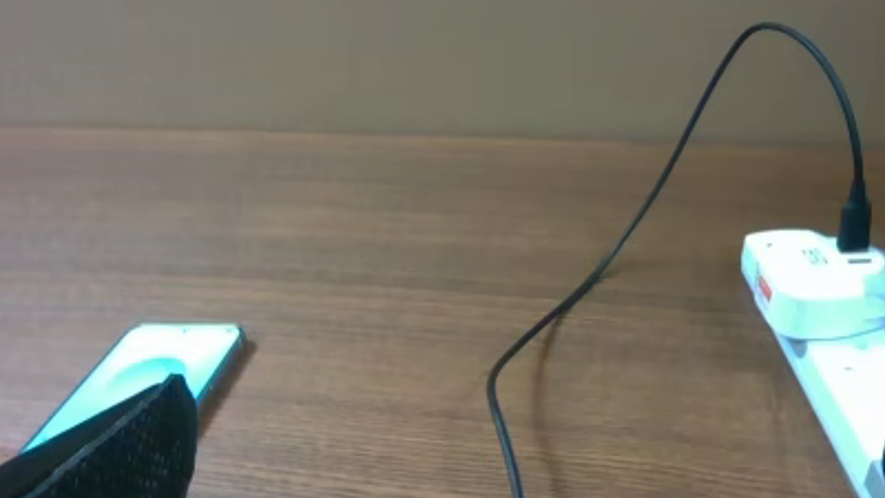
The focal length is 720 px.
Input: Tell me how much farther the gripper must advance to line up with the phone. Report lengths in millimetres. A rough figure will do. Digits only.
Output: 234
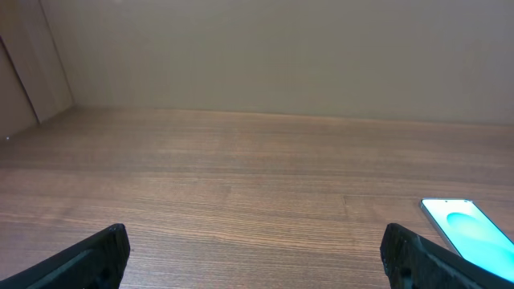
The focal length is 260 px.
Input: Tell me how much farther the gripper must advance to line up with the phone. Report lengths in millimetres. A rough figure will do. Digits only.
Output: 152
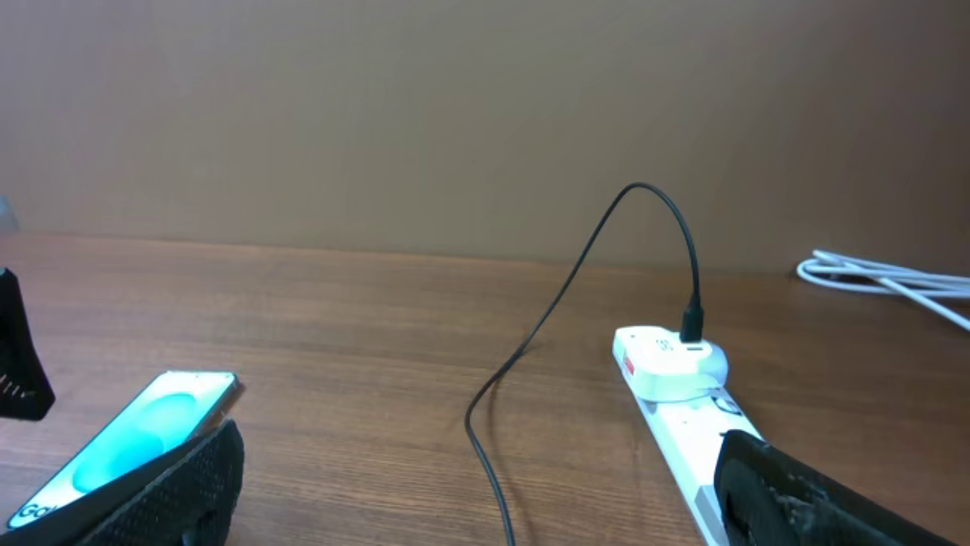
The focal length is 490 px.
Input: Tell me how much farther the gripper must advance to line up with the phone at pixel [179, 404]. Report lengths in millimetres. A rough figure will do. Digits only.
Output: 223
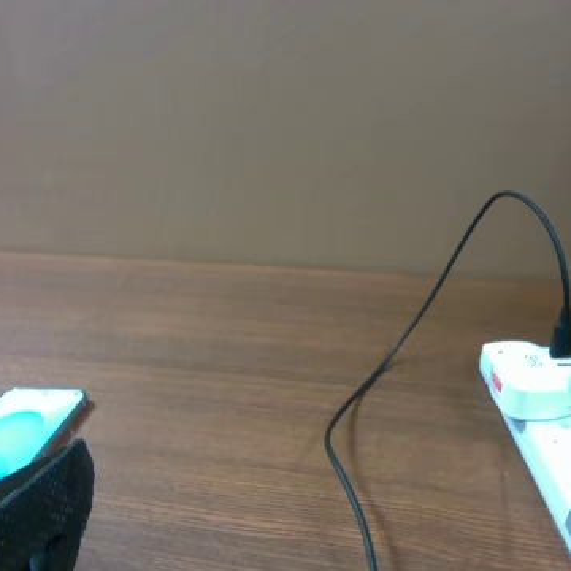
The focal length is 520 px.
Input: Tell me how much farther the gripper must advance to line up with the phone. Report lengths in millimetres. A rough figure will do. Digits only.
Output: 217
